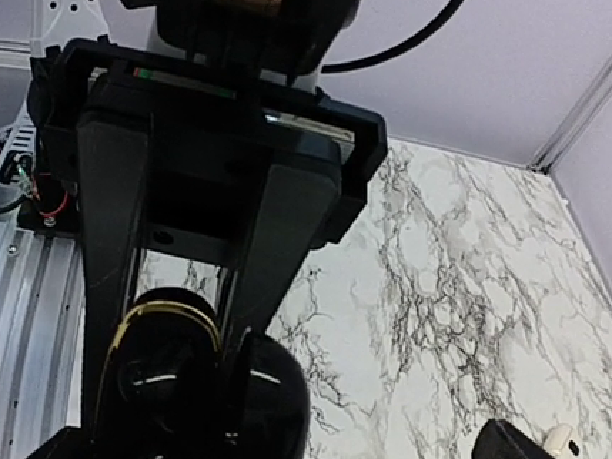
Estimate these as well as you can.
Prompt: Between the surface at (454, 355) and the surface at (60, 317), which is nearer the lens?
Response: surface at (60, 317)

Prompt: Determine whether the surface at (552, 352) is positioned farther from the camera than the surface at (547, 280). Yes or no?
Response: No.

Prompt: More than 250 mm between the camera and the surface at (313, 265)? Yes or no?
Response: Yes.

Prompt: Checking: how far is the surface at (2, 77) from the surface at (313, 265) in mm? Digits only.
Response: 455

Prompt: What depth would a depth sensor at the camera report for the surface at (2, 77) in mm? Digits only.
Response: 522

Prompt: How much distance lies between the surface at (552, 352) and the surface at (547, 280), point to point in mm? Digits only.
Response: 118

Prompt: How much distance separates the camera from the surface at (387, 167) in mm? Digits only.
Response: 652

